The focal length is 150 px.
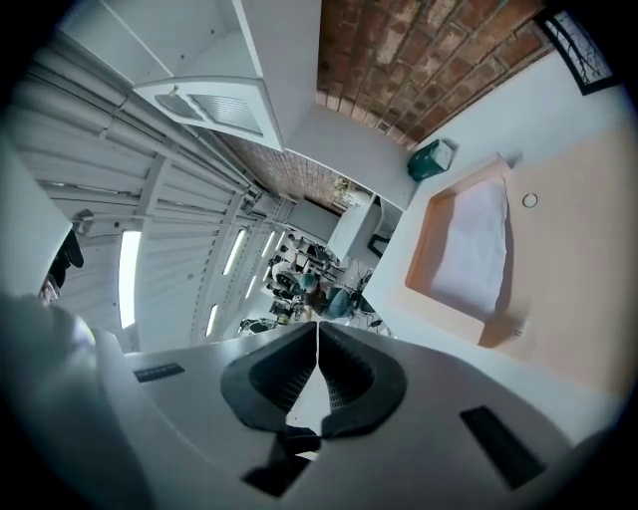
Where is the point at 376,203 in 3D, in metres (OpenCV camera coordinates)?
(0.428, -0.369, 1.083)

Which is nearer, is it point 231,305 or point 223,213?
point 223,213

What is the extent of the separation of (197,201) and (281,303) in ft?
11.442

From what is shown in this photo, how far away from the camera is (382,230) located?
1042 millimetres

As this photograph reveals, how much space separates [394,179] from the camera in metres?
0.502

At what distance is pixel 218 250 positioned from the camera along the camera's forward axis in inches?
117.20

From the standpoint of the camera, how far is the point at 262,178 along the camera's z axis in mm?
2646

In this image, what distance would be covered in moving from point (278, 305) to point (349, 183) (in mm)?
4206

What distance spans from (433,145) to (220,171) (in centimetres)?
237.4

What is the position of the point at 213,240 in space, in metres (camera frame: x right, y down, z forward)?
(-2.332, -0.250, 2.912)

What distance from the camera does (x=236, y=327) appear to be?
13.510 feet

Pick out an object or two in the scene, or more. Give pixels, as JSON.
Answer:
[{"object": "sheet", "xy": [479, 249]}]

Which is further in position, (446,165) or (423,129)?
(423,129)

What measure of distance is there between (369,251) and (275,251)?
3.750 meters

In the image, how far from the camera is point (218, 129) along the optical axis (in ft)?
1.455

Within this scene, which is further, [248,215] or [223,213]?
[248,215]

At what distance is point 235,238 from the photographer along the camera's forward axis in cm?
342.0

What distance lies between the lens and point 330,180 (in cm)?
139.4
